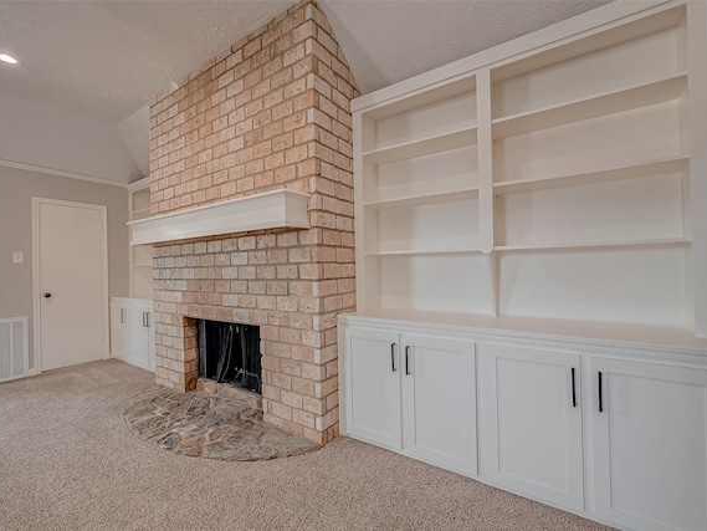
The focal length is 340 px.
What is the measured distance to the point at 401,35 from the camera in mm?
2142

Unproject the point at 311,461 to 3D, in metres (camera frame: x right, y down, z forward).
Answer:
(-0.25, 1.14, 1.97)

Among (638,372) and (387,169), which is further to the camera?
(387,169)

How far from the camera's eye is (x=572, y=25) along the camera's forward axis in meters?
1.75

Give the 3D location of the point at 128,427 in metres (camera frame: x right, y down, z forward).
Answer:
(-1.61, 1.16, 2.40)

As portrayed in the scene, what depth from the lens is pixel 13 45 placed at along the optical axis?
8.16 feet

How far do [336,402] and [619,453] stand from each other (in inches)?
58.2

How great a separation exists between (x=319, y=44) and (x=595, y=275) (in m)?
2.17

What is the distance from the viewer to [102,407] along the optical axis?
2.75m

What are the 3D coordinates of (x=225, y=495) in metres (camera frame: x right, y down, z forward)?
(-0.64, 1.15, 1.69)

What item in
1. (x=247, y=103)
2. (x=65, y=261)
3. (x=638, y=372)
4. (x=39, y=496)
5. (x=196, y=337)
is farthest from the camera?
(x=65, y=261)

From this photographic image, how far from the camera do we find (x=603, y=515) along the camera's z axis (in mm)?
1501

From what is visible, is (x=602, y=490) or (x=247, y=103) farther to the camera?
(x=247, y=103)

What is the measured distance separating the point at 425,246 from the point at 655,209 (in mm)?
1244

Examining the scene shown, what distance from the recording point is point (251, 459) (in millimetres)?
1978

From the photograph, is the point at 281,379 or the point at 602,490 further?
the point at 281,379

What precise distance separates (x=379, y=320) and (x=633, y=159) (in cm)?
162

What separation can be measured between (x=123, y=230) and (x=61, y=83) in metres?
1.88

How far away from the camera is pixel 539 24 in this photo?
1.90 metres

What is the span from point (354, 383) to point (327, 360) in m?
0.24

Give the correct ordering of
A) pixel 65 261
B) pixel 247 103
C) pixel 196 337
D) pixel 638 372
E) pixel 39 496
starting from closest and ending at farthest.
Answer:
pixel 638 372 < pixel 39 496 < pixel 247 103 < pixel 196 337 < pixel 65 261

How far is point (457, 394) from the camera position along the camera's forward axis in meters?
1.85

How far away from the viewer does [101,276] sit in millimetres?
4176
